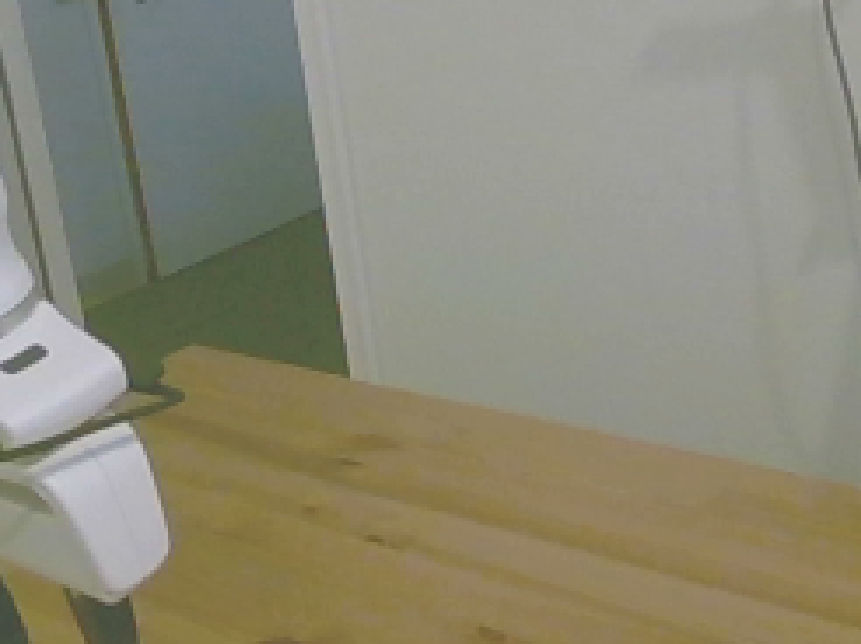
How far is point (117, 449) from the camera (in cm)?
59.9
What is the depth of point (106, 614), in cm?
64.4
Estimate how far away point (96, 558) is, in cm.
59.0
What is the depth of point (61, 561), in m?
0.62
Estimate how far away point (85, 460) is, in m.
0.59
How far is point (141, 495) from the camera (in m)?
0.60
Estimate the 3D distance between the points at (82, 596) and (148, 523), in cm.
5.9
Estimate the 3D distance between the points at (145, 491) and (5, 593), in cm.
16.6
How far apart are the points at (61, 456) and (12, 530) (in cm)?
7.5
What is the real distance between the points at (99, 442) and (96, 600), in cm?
9.0
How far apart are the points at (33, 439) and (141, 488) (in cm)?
5.7
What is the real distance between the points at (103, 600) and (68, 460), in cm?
9.4
